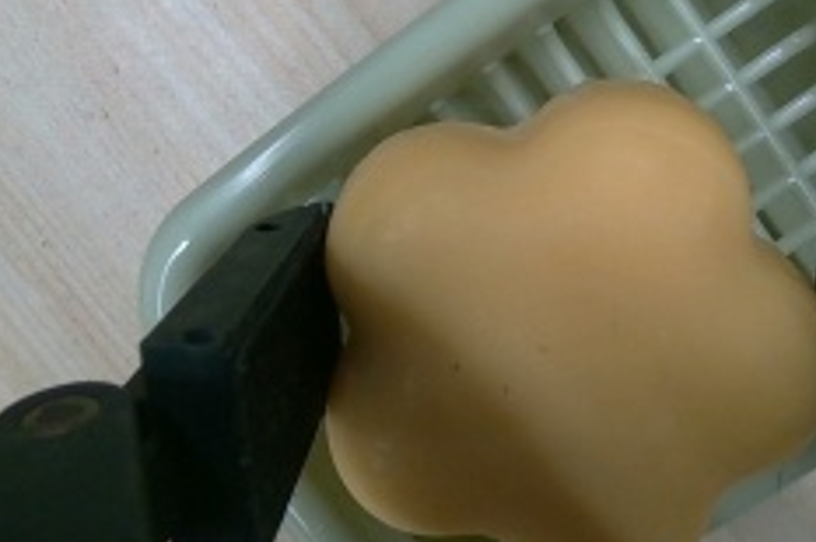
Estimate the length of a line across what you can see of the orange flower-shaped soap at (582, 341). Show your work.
True span ≈ 5.2 cm
Opposite edges: (330, 405), (806, 286)
Span in pixels = √((806 - 330)² + (405 - 286)²) = 491 px
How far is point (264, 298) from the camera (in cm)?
7.2
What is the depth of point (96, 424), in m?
0.063
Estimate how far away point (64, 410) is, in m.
0.065
